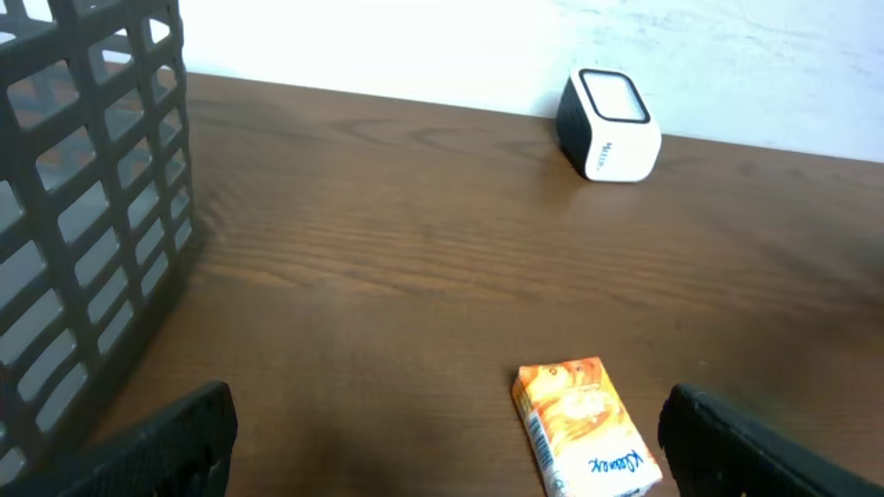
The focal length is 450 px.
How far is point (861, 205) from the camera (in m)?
0.61
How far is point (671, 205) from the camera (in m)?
0.51
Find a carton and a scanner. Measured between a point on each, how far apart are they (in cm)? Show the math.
Carton: pixel (583, 424), depth ≈ 24.6 cm
Scanner: pixel (607, 124), depth ≈ 46.3 cm
Gap in the image plane ≈ 24.4 cm
Depth gap = 46.3 - 24.6 = 21.7 cm
Total distance = √(gap in the image plane² + depth gap²) = √(24.4² + 21.7²) = 32.7 cm
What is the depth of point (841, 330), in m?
0.39
